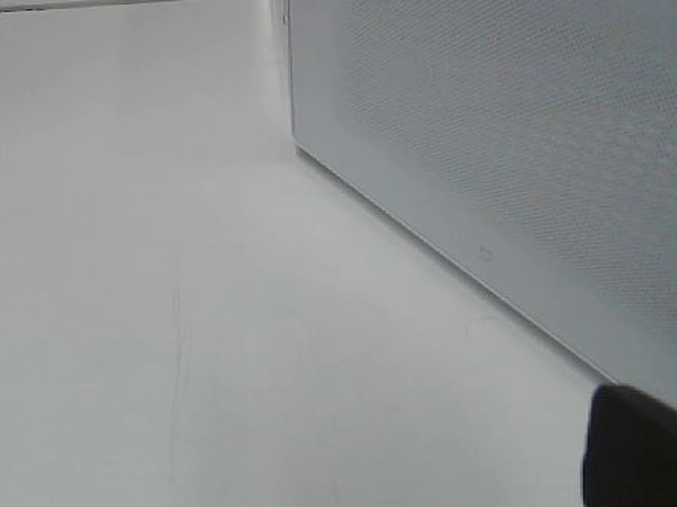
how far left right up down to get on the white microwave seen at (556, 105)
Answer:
right 4.9 inches and up 0.8 inches
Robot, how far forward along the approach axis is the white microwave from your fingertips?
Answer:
9.5 inches
